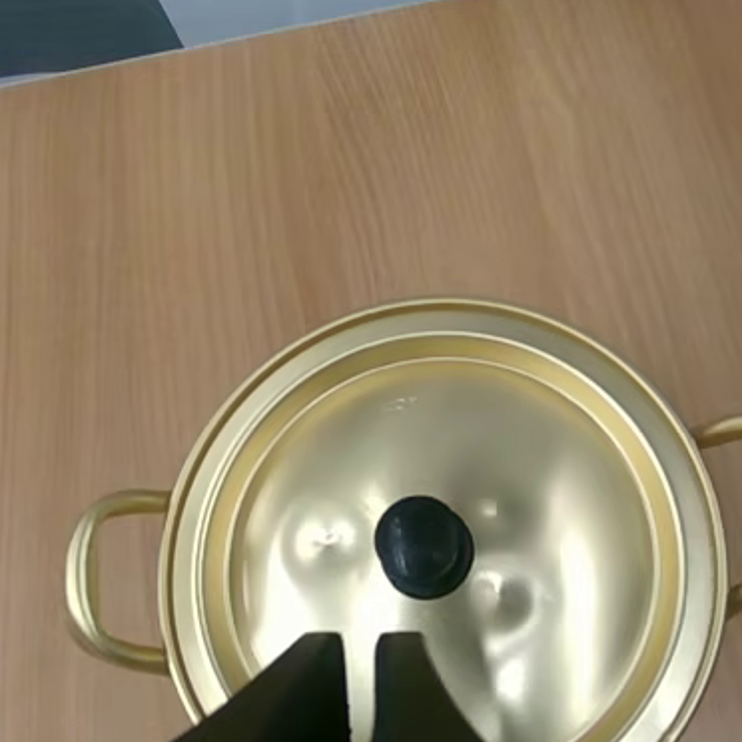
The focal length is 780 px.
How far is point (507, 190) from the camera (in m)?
0.352
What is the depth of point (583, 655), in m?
0.230
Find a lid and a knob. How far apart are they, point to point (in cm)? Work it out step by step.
Lid: at (563, 513), depth ≈ 24.2 cm
Knob: at (423, 547), depth ≈ 21.1 cm
Difference in the image plane ≈ 4.3 cm
Depth difference = 24.2 - 21.1 = 3.1 cm
Total distance = √(difference in the image plane² + depth difference²) = √(4.3² + 3.1²) = 5.3 cm
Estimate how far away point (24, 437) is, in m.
0.337
